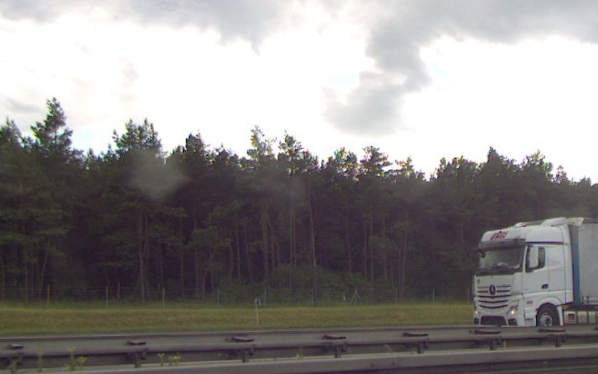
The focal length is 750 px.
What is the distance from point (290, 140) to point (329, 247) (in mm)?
19162

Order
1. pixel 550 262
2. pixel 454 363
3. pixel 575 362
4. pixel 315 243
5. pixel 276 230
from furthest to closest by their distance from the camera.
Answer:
pixel 315 243 > pixel 276 230 > pixel 550 262 > pixel 575 362 > pixel 454 363

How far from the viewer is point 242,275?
6642 cm

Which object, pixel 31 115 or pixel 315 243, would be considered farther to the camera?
pixel 315 243

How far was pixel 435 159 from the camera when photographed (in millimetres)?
64738

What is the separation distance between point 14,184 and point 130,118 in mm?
10316

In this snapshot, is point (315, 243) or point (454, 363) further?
point (315, 243)

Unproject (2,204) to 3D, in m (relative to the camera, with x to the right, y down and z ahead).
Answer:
(-17.84, 1.08, 46.28)

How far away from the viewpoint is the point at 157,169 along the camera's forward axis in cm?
5135

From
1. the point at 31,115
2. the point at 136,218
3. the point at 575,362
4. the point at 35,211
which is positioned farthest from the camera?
the point at 31,115

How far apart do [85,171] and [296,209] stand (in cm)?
1739

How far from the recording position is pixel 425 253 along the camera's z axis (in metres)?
70.0

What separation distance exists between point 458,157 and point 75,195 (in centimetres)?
3080

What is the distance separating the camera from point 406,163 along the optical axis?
61534mm

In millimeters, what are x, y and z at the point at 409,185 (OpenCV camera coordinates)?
(8912, -57, 60416)

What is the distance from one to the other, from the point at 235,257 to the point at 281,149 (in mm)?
9541

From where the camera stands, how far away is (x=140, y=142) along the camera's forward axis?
5514 centimetres

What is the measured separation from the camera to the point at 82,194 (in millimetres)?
55566

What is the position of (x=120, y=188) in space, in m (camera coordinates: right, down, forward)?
(-11.28, 0.11, 48.41)

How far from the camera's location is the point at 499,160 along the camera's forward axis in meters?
66.2

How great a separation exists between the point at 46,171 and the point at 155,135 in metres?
8.04

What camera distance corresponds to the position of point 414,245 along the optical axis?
67789mm

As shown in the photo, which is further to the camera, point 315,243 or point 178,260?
point 315,243
